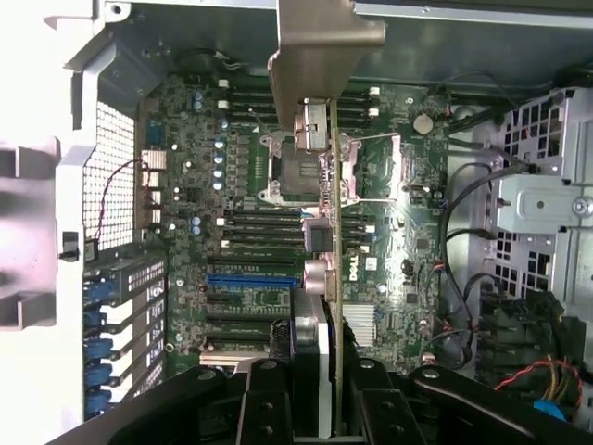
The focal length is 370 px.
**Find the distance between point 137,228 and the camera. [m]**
0.345

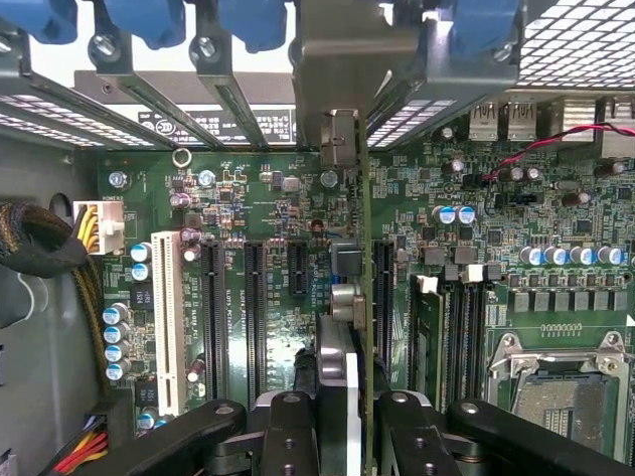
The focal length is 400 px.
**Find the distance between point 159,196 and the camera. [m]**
0.189

